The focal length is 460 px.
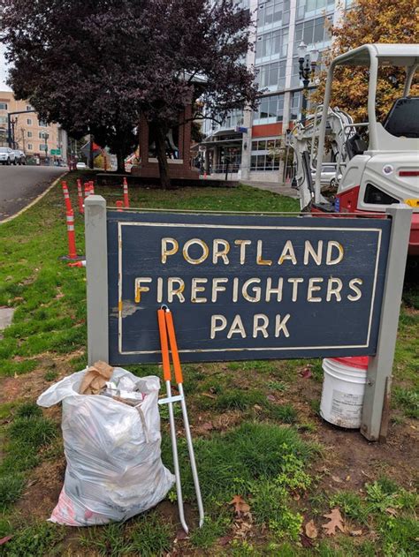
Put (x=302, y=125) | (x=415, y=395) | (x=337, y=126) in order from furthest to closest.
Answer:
(x=302, y=125) → (x=337, y=126) → (x=415, y=395)

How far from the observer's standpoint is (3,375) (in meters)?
3.97

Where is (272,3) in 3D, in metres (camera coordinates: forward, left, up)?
(41.84, -5.77, 25.10)

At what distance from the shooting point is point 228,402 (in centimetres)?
352

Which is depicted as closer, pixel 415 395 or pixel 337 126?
pixel 415 395

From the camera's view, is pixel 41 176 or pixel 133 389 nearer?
pixel 133 389

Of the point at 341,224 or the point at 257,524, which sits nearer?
the point at 257,524

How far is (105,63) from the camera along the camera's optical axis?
603 inches

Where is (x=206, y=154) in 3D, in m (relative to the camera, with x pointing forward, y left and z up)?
(59.84, 0.40, 16.27)

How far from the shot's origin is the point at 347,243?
9.49ft

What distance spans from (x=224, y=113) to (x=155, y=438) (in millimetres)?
18265

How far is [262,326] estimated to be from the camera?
288 centimetres

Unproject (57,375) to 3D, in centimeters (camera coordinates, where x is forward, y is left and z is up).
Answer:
(395, 131, -84)

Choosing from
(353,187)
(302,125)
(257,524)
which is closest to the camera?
(257,524)

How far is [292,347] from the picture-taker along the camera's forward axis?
2.95m

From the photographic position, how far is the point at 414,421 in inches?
132

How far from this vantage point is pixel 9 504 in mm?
2459

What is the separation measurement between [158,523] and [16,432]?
1.28 m

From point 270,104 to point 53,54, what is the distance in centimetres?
3066

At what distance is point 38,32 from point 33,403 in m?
16.7

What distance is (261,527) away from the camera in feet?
7.80

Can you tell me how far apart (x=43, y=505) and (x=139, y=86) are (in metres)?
14.3

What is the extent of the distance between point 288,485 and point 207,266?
137 centimetres
